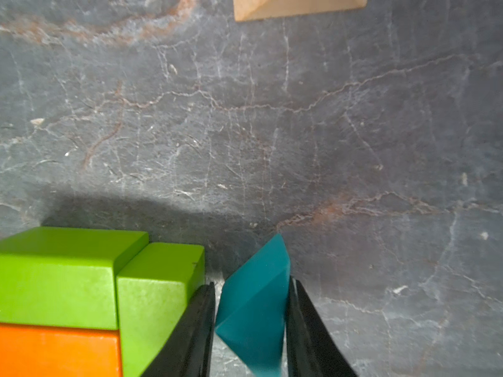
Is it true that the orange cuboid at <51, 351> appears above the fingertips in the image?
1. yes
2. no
2.
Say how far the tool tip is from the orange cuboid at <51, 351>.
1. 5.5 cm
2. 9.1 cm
2.
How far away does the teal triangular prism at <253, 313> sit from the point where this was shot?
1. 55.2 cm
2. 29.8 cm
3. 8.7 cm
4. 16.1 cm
3.
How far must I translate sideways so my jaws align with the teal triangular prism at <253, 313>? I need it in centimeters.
Left 0.1 cm.
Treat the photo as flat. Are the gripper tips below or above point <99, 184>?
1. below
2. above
1.
